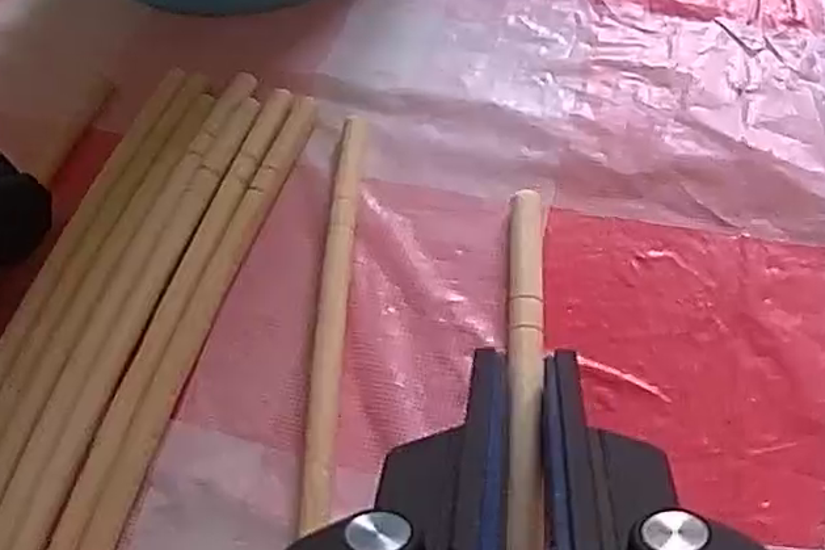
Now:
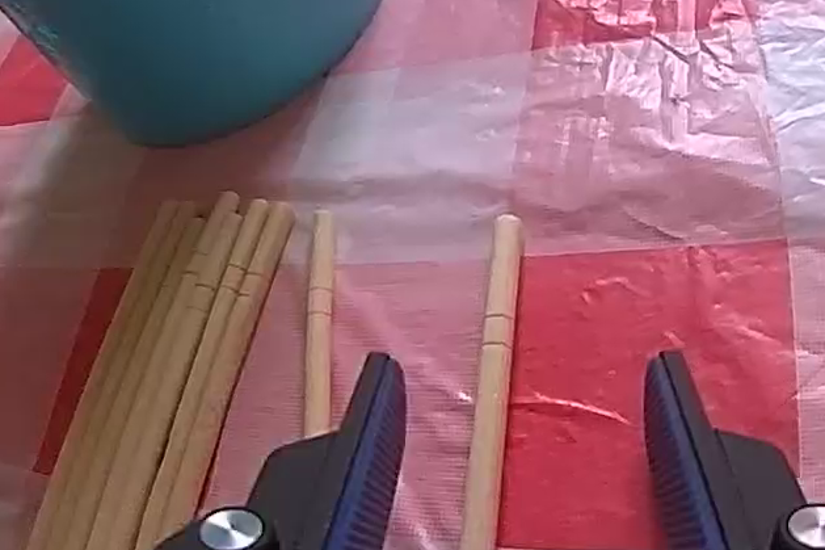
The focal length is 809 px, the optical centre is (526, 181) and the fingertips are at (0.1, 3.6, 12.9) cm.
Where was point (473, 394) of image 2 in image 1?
[504, 352]
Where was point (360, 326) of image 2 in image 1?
[383, 247]
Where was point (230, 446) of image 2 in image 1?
[217, 354]
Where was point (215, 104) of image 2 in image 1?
out of view
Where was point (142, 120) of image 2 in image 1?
out of view
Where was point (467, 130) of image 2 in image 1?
[523, 69]
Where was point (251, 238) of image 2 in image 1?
[269, 129]
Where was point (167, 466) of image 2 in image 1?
[141, 364]
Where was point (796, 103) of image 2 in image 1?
out of view
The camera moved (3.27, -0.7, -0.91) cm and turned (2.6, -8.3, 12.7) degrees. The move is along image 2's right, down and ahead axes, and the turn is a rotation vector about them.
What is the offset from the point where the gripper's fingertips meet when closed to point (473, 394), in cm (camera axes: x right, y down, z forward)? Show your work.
In image 1: (504, 352)
Lens distortion: small
With the camera's turn undone = (504, 352) rotated by (-2.6, 8.3, -12.7) degrees = (664, 380)
Shift in x = 664 - 473 = 191 px
Pixels from centre = 664 - 526 = 138 px
Depth = (focal length * move right - pixels from centre * move ahead) / shift = (809 * 3.27 - 138 * (-0.91)) / 191 = (2645.43 - (-125.58)) / 191 = 2771.01 / 191 = 14.5 cm
Right of the camera = (x - centre x) * depth / focal length = (473 - 526) * 14.5 / 809 = -0.9 cm
Down from the camera = (y - centre y) * depth / focal length = (394 - 181) * 14.5 / 809 = 3.8 cm
Offset = (right, down, depth) - fingertips = (-0.9, 3.8, 14.5) - (0.1, 3.6, 12.9) = (-1.0, 0.2, 1.6) cm
Between the fingers? no
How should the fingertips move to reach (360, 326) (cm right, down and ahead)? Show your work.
In image 1: (383, 247)
Lens distortion: small
With the camera's turn undone = (383, 247) rotated by (-2.6, 8.3, -12.7) degrees = (522, 300)
Shift in x = 522 - 360 = 162 px
Pixels from centre = 522 - 526 = -4 px
Depth = (focal length * move right - pixels from centre * move ahead) / shift = (809 * 3.27 - (-4) * (-0.91)) / 162 = (2645.43 - 3.64) / 162 = 2641.79 / 162 = 16.3 cm
Right of the camera = (x - centre x) * depth / focal length = (360 - 526) * 16.3 / 809 = -3.3 cm
Down from the camera = (y - centre y) * depth / focal length = (326 - 181) * 16.3 / 809 = 2.9 cm
Offset = (right, down, depth) - fingertips = (-3.3, 2.9, 16.3) - (0.1, 3.6, 12.9) = (-3.4, -0.7, 3.4) cm
Between the fingers? no
